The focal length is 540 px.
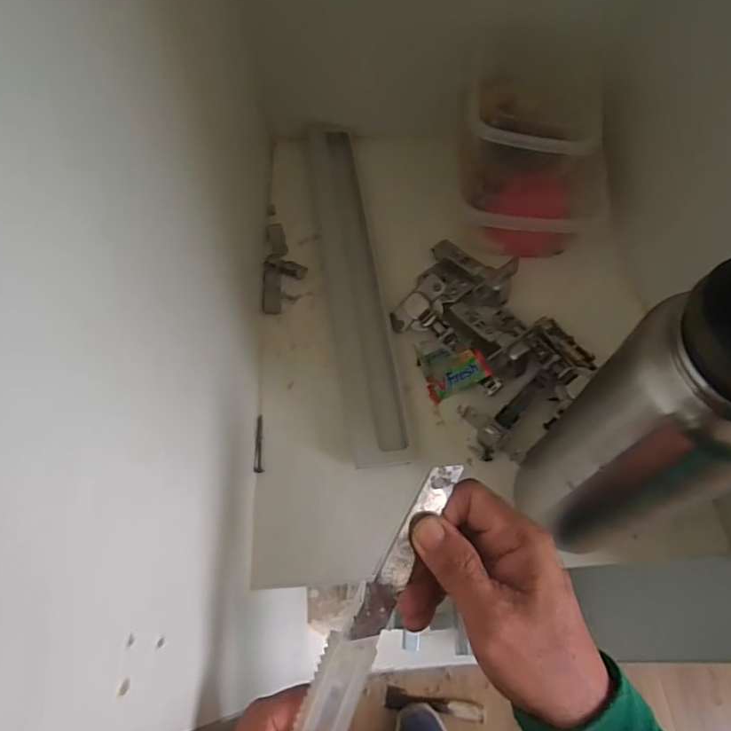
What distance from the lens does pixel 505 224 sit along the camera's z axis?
0.487 metres

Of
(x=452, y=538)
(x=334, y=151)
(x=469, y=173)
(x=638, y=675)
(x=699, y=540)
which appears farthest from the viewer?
(x=638, y=675)

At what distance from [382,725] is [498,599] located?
1089 millimetres

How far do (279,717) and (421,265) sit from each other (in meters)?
0.390

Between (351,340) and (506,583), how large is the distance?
26.9cm

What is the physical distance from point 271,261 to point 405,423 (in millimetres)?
214

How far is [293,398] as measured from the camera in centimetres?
46.6

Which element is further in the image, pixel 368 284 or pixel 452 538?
pixel 368 284

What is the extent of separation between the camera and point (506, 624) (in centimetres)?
24.2

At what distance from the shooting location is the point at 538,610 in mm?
246

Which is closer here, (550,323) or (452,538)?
(452,538)

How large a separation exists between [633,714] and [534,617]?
2.48 inches

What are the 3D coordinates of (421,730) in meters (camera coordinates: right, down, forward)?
(0.112, 0.719, 1.078)

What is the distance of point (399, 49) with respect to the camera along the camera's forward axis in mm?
550

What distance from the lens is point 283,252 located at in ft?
1.763

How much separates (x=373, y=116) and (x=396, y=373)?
316 mm

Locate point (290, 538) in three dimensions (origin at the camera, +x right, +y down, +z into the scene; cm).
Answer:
(-5.7, 13.1, 41.4)

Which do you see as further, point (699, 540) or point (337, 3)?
point (337, 3)

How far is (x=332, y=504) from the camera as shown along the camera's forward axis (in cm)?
43.0

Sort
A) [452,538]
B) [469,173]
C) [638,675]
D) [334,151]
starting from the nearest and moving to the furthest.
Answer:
[452,538], [469,173], [334,151], [638,675]

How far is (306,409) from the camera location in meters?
0.464

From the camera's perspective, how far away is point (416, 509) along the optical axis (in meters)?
0.273

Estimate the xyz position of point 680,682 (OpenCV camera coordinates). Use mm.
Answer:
(678, 681, 1151)
